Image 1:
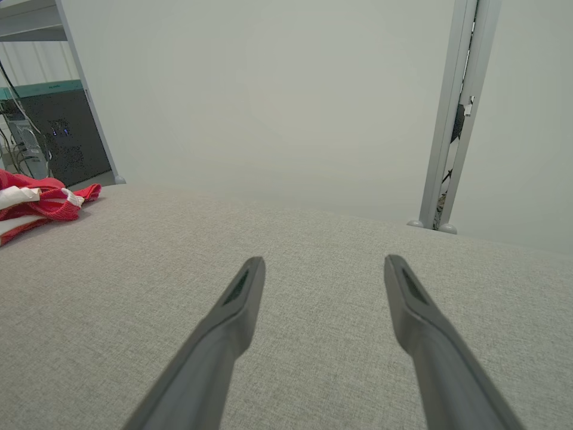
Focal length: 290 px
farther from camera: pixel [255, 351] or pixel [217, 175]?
Pixel [217, 175], by depth.

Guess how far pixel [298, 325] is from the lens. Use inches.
Around 8.8 in.

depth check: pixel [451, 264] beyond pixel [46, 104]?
No.

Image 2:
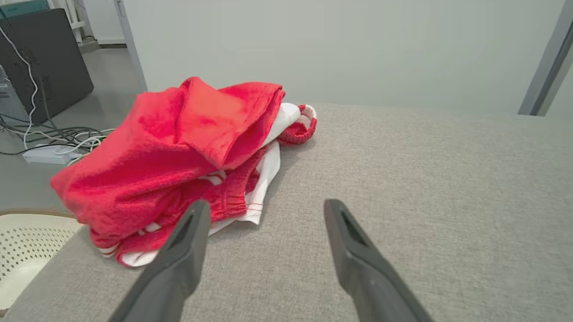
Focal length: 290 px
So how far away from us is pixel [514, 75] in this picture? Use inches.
Roughly 24.0 in from the viewpoint.

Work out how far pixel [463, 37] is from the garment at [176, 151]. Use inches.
They're about 25.0 in apart.

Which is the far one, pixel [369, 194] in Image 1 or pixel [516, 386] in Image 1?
Pixel [369, 194] in Image 1 sits farther back.

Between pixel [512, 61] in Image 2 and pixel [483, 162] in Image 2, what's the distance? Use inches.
Straight line: 17.9 in.

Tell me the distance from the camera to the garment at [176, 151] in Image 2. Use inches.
Close to 7.6 in.

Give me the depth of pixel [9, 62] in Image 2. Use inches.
About 38.3 in from the camera.

